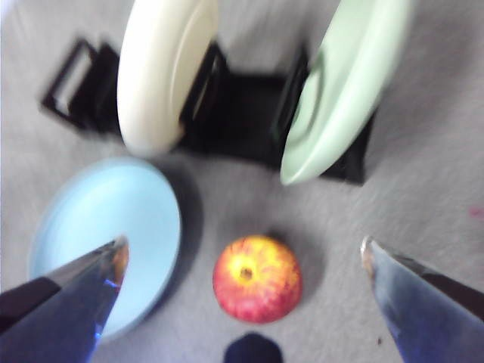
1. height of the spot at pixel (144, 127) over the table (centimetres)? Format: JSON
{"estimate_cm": 12.1}
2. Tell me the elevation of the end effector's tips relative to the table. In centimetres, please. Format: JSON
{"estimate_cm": 19.6}
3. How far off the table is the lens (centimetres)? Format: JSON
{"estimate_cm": 32.1}
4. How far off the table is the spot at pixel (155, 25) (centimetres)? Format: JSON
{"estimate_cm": 17.2}
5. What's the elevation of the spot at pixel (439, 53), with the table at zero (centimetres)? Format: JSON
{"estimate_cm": 0.0}
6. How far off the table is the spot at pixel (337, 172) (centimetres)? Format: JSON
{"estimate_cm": 1.7}
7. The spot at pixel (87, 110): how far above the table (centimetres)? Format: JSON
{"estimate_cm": 4.4}
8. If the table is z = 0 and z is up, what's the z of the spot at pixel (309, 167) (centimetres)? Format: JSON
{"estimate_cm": 11.4}
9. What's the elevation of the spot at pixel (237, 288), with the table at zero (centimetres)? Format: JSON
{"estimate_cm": 6.2}
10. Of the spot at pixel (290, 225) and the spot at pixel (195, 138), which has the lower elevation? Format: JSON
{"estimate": "spot at pixel (290, 225)"}
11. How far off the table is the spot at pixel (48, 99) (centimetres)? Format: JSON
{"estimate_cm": 7.3}
